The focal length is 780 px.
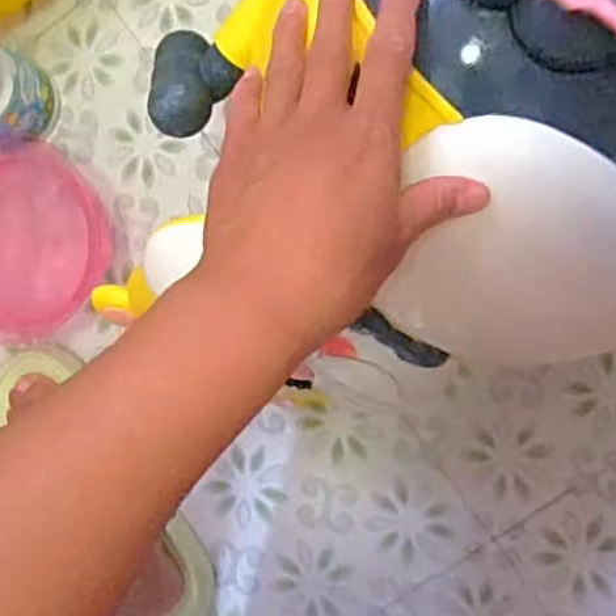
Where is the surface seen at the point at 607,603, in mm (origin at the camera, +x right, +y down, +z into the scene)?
(243, 240, 684)

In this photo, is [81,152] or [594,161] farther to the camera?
[81,152]

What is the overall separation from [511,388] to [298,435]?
18.5 cm

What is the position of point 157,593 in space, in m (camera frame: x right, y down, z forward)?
(-0.123, 0.231, 0.647)

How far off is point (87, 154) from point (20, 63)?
101 mm

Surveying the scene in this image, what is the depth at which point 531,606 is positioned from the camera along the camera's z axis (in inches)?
27.15

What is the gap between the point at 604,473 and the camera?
0.67 meters

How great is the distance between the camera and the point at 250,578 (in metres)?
0.71

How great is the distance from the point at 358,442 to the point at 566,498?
0.17m

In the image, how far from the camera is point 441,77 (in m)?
0.37

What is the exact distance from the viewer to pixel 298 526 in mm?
701

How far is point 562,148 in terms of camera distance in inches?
13.15

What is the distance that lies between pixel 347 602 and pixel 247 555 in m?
0.10

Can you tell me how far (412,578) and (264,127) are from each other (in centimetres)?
49.9

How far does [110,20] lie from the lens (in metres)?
0.69

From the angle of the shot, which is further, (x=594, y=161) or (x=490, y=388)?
(x=490, y=388)

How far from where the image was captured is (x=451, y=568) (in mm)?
692

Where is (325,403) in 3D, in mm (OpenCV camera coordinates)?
(14, 81, 688)

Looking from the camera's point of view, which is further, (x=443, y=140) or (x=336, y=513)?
(x=336, y=513)

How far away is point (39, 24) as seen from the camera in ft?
2.30

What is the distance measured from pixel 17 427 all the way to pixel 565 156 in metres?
0.24
